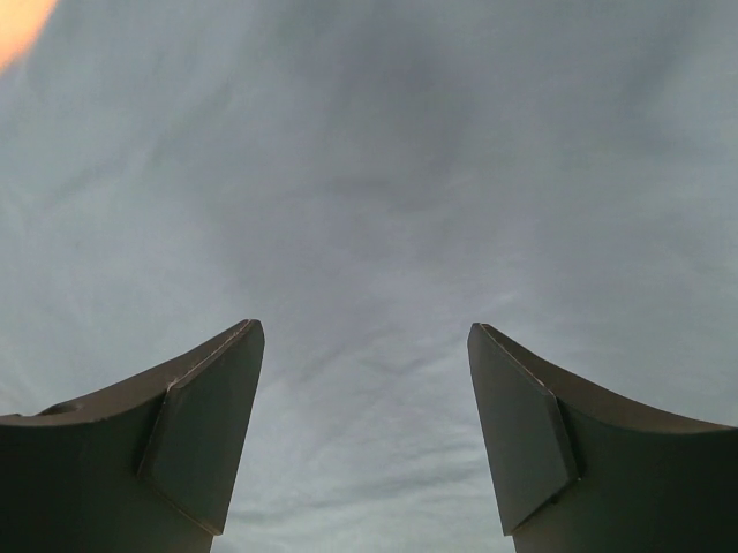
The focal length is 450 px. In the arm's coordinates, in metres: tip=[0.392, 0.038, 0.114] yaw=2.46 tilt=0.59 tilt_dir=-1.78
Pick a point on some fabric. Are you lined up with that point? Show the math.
Fabric: at (370, 177)
Spot straight below the gripper: (418, 248)
Offset right in the image ≈ -0.026 m
Offset up in the image ≈ 0.035 m
Image right, in the arm's axes = (cos(yaw), sin(yaw)) = (cos(2.46), sin(2.46)) = (-0.777, 0.630)
Image up, in the arm's axes = (-sin(yaw), cos(yaw)) = (-0.630, -0.777)
Move = offset right · image right + offset up · image up = -0.026 · (-0.777, 0.630) + 0.035 · (-0.630, -0.777) = (-0.002, -0.044) m
New position = tip + move = (0.392, 0.038) + (-0.002, -0.044) = (0.390, -0.006) m
Length of the move = √((-0.002)² + (-0.044)²) = 0.044 m
Lined up (within 0.02 m)? 0.044 ≥ 0.02, so no
